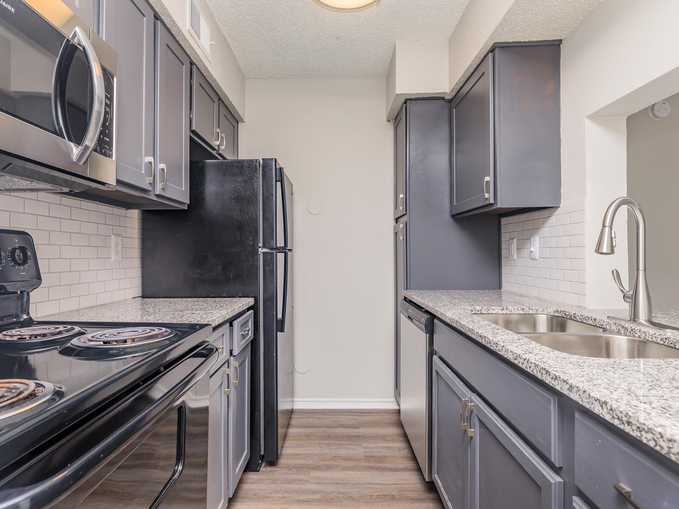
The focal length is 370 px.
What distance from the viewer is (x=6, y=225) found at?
1.24 meters

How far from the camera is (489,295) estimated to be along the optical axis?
215cm

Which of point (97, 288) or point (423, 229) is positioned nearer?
point (97, 288)

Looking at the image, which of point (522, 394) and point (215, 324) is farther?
point (215, 324)

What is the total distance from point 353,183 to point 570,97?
153 cm

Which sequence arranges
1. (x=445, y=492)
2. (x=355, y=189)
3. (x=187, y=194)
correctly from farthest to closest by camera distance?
(x=355, y=189) > (x=187, y=194) > (x=445, y=492)

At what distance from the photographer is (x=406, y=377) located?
2.23 metres

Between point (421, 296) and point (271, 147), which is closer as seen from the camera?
point (421, 296)

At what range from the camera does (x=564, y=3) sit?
1.53 m

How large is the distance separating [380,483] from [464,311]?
1.04m

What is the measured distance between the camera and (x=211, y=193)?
2.00 metres

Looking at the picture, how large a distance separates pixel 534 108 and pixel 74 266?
2267 mm

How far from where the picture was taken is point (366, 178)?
9.59 ft

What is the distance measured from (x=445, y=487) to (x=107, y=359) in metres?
1.43

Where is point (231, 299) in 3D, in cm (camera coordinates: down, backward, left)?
(24, -193, 56)

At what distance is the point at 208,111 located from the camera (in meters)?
2.23

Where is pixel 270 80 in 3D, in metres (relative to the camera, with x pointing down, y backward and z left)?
(-1.37, -2.92, 0.55)

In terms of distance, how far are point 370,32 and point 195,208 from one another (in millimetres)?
1520

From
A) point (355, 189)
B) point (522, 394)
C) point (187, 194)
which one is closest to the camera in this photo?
point (522, 394)

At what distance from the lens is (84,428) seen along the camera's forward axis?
2.08 ft

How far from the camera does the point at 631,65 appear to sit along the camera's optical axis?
1401 mm

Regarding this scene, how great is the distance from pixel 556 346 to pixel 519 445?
1.69ft

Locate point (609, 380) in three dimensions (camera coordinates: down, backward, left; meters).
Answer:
(0.24, -0.71, -0.52)
